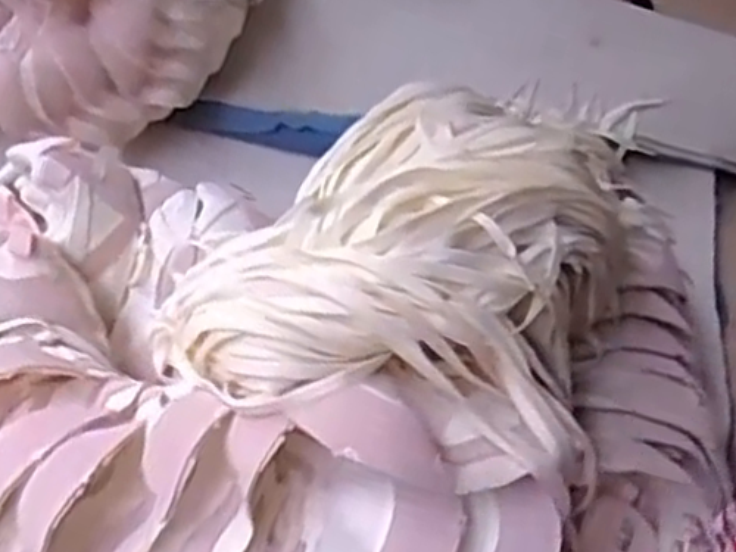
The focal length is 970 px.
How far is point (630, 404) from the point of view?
2.222ft

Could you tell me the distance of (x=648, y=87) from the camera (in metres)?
1.006

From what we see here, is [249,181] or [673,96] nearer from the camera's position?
[673,96]

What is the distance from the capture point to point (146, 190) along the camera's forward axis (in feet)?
2.734

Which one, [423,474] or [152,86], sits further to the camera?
[152,86]

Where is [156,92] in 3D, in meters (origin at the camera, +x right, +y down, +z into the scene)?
(-0.213, -0.186, 0.986)

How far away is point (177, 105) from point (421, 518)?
0.625 metres

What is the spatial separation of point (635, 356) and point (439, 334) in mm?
268

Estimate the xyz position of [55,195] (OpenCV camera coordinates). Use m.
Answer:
(-0.247, -0.064, 0.772)

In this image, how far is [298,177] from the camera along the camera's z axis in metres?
1.063

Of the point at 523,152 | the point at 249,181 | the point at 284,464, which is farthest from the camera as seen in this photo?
the point at 249,181

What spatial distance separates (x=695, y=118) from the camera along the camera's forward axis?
95.2cm

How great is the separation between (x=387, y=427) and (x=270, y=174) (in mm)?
616

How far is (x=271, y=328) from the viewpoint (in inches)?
19.91

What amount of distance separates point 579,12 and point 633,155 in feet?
0.884

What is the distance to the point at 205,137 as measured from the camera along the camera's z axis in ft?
3.442

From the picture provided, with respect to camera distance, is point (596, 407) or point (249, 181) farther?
point (249, 181)

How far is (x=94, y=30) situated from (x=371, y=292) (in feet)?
1.783

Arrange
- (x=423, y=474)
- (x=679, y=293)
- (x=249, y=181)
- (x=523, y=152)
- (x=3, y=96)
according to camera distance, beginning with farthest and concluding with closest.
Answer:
(x=249, y=181) → (x=3, y=96) → (x=679, y=293) → (x=523, y=152) → (x=423, y=474)

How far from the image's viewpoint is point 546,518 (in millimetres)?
540

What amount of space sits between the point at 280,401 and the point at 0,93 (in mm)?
570

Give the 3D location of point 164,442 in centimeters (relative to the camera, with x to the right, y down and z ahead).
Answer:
(-11.0, 8.9, 52.5)

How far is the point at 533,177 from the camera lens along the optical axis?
0.605 m
